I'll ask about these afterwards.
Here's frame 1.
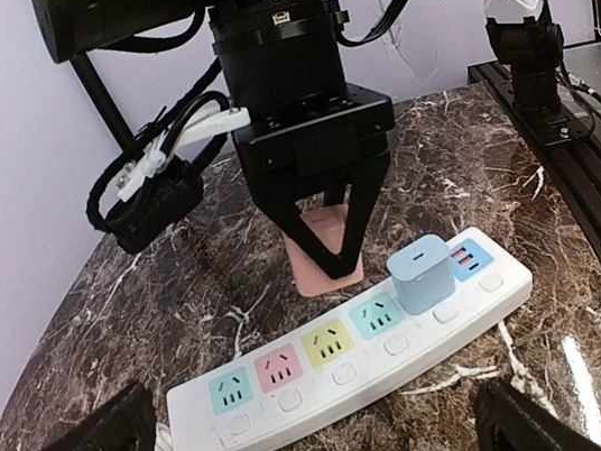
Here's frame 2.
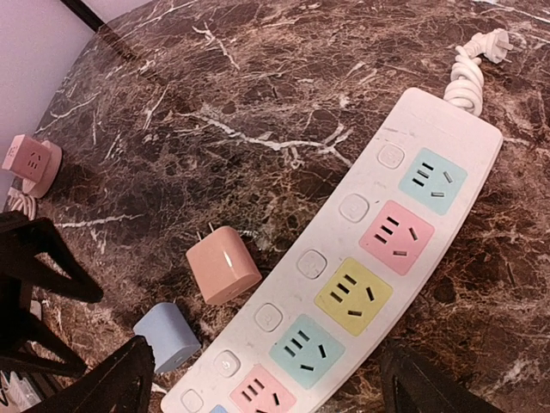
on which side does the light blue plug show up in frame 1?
Right.
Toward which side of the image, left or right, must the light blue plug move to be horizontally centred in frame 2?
Right.
